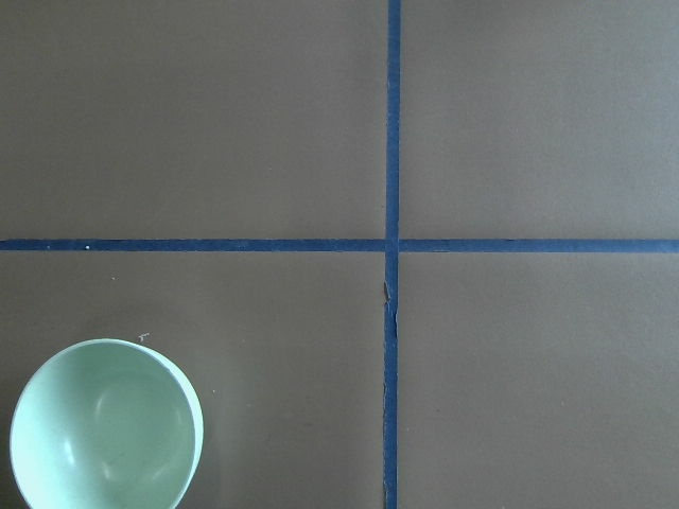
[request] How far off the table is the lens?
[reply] 383 millimeters
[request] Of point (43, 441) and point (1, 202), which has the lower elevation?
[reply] point (1, 202)
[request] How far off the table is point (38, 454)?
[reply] 43 millimeters
